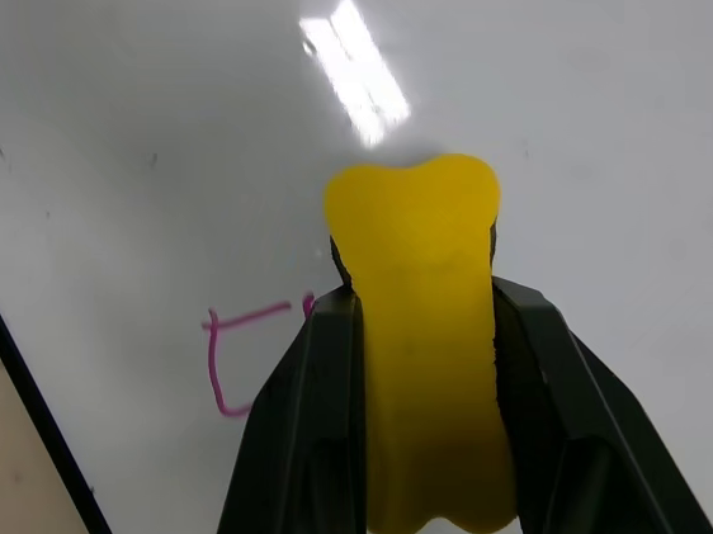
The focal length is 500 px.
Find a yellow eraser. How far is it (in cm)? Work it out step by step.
Pixel: (410, 228)
Edges: (410, 168), (430, 519)
Size in pixels = sqrt((430 - 410)**2 + (519 - 168)**2) = 352 px
Physical size ~ 5.8 cm
Distance = focal length * physical size / size in pixels = 500 * 5.8 / 352 = 8.2 cm
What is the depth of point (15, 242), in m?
0.110
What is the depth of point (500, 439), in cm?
7.9
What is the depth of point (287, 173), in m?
0.110
